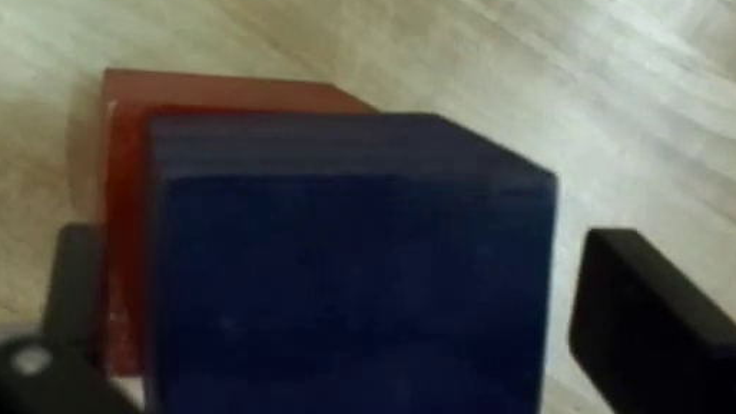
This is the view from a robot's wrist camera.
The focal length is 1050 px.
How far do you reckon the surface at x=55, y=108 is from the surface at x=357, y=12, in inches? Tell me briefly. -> Measured point to point, the surface at x=55, y=108 and the surface at x=357, y=12 are 2.8in apart.
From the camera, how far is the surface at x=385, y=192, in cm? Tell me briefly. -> The estimated depth of the surface at x=385, y=192 from the camera is 13.9cm.
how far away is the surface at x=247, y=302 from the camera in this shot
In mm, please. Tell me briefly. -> In camera coordinates, the surface at x=247, y=302 has a depth of 138mm.
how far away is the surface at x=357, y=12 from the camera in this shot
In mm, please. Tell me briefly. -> The surface at x=357, y=12 lies at roughly 237mm from the camera.
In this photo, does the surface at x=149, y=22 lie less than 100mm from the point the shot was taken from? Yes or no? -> no
